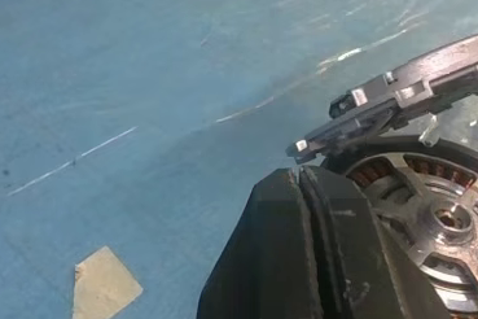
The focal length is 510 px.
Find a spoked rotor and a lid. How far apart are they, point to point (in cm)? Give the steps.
Spoked rotor: pixel (448, 237), depth: about 17.5 cm
Lid: pixel (450, 82), depth: about 16.0 cm
Gap in the image plane: about 5.2 cm
Depth gap = 17.5 - 16.0 = 1.5 cm
Straight-line distance = sqrt(gap in the image plane^2 + depth gap^2) = sqrt(5.2^2 + 1.5^2) = 5.4 cm
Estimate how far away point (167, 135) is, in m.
0.240
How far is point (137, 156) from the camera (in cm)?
22.7
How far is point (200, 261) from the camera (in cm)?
19.0
